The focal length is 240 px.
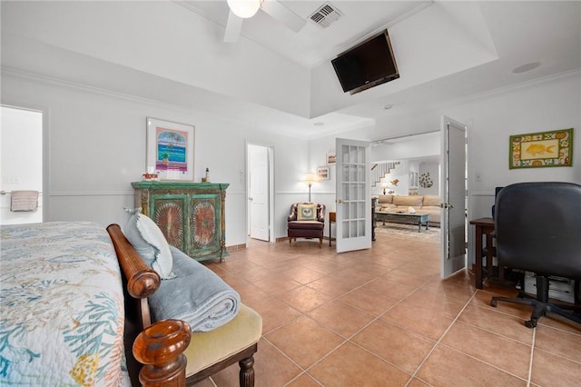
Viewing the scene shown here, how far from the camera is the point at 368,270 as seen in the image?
131 inches

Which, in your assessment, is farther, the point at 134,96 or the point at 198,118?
the point at 198,118

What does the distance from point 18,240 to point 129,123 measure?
2.59m

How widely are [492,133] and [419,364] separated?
3.14m

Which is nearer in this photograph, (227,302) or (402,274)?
(227,302)

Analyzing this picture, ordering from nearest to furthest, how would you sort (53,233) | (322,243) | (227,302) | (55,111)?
(227,302) → (53,233) → (55,111) → (322,243)

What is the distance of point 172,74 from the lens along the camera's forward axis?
2.69 m

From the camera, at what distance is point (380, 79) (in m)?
3.04

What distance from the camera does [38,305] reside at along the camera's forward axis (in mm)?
541

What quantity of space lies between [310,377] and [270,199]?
12.9ft

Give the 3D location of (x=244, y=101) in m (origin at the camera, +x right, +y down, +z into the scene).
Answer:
(-0.64, -1.29, 3.36)

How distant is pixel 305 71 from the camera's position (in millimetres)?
3857

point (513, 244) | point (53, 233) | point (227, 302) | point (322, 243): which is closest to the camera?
point (227, 302)

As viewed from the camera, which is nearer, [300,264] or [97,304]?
[97,304]

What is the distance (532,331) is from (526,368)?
0.58m

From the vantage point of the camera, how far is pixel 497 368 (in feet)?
4.87

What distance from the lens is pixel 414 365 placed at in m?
1.51

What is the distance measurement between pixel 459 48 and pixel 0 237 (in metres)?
3.99

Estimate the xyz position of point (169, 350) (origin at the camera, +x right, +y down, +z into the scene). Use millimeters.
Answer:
(-284, 367, 562)

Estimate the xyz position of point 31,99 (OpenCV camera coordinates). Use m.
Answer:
(-2.90, -1.05, 2.68)

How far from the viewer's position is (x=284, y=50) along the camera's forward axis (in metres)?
3.37

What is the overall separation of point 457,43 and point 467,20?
1.19 ft

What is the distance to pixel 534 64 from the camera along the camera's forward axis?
99.5 inches
